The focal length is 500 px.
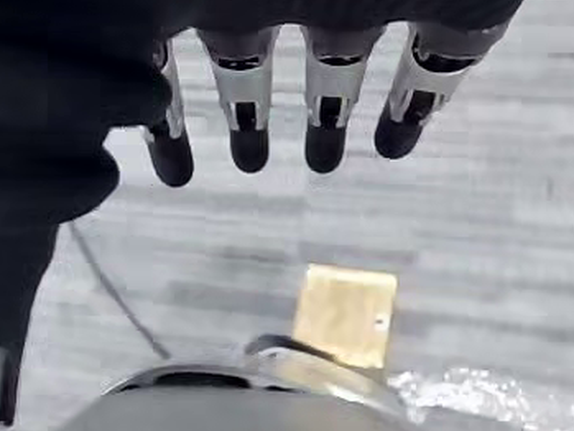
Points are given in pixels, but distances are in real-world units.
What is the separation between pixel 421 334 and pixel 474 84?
328 mm

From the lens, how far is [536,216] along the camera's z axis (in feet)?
2.044

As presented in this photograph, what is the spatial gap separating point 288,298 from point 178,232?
184mm

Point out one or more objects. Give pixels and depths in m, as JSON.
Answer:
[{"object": "small square brass floor plate", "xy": [342, 313], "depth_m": 0.617}]

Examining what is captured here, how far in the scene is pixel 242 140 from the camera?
16.8 cm

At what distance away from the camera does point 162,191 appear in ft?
2.341

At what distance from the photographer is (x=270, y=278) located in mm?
646

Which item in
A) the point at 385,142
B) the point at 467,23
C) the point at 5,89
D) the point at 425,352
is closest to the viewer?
the point at 5,89

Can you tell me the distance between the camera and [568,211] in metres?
0.620

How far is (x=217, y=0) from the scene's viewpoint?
0.246 feet

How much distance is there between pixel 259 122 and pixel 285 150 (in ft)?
1.793

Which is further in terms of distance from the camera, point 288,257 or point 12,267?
point 288,257

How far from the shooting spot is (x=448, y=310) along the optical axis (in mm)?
602

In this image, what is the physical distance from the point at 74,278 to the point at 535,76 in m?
0.667

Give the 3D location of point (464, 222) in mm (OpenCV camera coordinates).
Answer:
(216, 12, 633)

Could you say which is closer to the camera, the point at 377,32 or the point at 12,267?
the point at 12,267

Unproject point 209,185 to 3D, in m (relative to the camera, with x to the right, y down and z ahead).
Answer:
(-0.109, -0.041, 0.704)

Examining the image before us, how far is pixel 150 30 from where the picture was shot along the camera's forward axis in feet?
0.230
